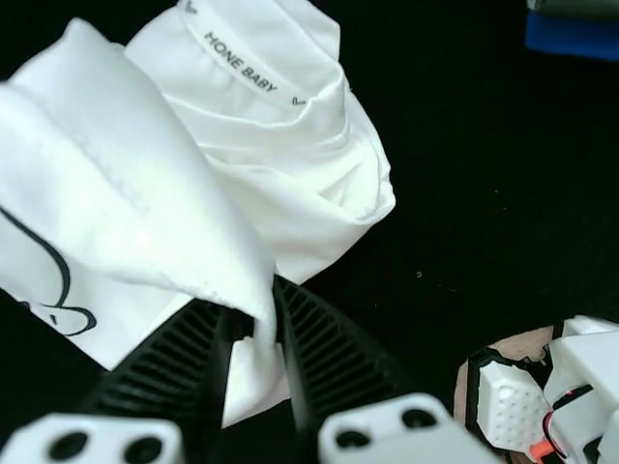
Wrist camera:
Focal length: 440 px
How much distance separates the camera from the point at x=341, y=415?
8.0 centimetres or so.

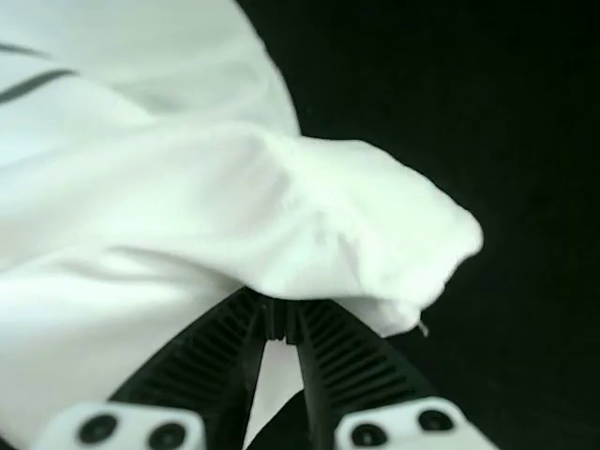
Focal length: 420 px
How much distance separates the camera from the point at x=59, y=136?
13.5 centimetres or so.

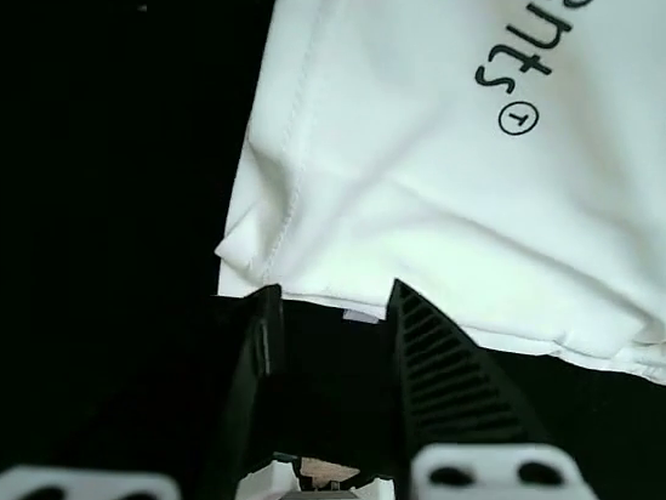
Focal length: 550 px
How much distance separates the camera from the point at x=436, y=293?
22.4 centimetres or so.

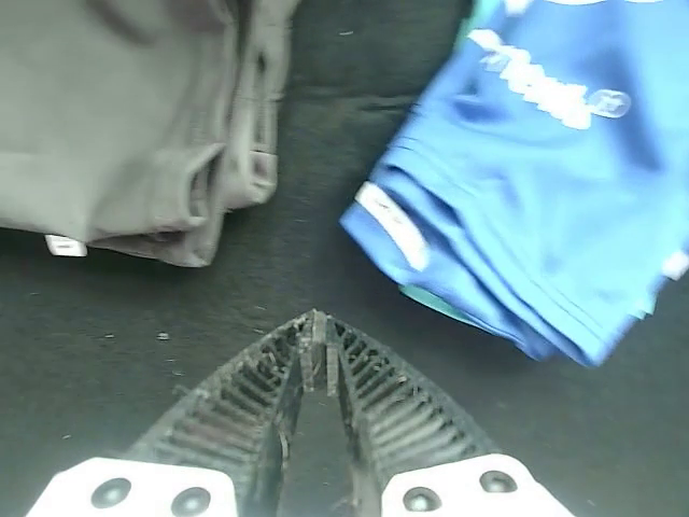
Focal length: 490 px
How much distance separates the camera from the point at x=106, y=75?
24.9 centimetres or so.

